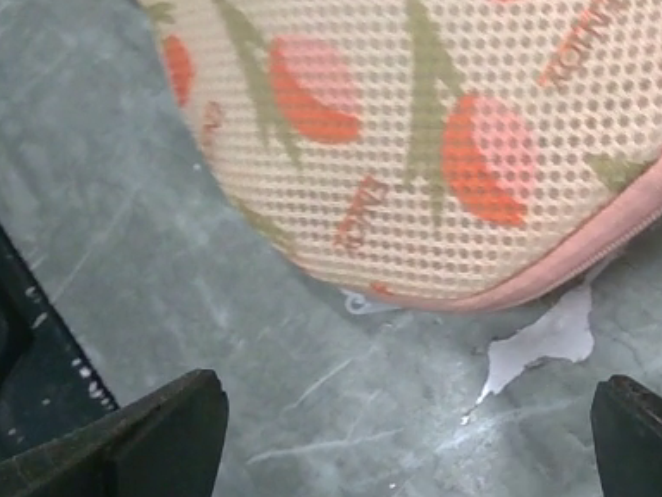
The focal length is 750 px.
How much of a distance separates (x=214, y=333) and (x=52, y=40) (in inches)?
5.56

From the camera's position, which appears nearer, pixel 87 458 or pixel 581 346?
pixel 87 458

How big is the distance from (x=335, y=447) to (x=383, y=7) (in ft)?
0.40

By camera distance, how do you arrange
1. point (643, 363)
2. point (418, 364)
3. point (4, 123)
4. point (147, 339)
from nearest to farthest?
1. point (643, 363)
2. point (418, 364)
3. point (147, 339)
4. point (4, 123)

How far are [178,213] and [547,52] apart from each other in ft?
0.48

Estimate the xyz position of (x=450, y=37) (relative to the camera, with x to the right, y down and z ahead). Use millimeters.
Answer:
(26, -46, 164)

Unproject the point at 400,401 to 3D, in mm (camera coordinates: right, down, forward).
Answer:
(20, 43, 207)

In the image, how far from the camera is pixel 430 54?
166 mm

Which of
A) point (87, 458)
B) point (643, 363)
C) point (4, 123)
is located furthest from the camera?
point (4, 123)

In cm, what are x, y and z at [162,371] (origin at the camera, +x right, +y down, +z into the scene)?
(-5.5, 4.2, 25.8)

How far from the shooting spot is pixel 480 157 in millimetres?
161

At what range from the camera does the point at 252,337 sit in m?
0.24

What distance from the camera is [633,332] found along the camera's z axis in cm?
17.3

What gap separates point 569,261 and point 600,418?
1.41 inches

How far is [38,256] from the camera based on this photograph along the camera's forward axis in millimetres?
301

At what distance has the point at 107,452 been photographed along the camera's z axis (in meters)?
0.10

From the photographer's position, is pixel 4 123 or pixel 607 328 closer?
pixel 607 328

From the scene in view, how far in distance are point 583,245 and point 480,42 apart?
49 millimetres

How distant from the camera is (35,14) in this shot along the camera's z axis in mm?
317

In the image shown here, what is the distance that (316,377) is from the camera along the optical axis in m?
0.22

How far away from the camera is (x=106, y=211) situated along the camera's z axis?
0.28m

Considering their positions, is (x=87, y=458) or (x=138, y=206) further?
(x=138, y=206)
